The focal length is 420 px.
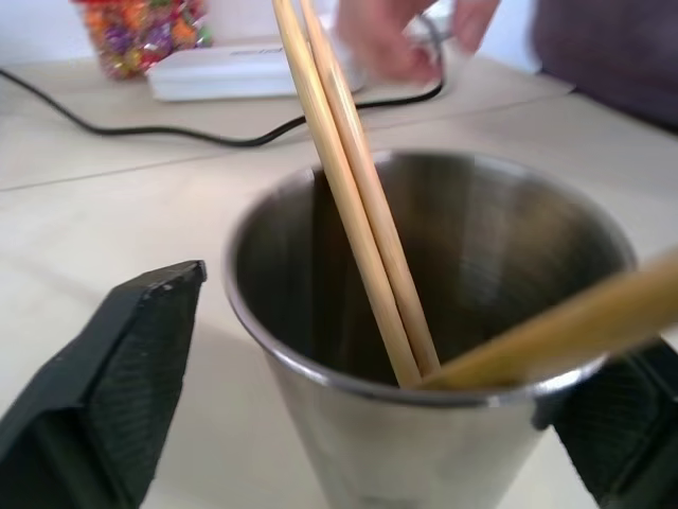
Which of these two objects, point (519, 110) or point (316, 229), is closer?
point (316, 229)

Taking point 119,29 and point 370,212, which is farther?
point 119,29

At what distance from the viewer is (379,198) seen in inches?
3.52

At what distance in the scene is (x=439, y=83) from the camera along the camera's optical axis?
1.291 feet

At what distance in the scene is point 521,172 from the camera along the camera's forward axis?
0.299ft

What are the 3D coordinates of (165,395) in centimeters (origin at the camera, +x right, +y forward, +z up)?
(-2.9, 7.3, -2.5)

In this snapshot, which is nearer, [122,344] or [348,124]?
[122,344]

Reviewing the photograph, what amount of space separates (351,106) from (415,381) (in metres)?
0.060

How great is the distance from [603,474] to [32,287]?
0.236 meters

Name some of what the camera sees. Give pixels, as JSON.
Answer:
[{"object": "steel cup", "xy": [351, 445]}]

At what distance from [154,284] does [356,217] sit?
0.041 metres

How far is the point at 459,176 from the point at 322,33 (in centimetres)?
4.6

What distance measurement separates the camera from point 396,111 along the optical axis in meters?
0.355

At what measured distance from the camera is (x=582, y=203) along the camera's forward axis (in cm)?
8.5

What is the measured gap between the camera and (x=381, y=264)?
0.292 feet

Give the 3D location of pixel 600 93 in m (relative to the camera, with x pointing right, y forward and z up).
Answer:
(0.229, 0.357, 0.136)

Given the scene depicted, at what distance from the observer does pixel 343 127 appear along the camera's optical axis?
0.301 ft

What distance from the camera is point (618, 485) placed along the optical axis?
0.212 ft
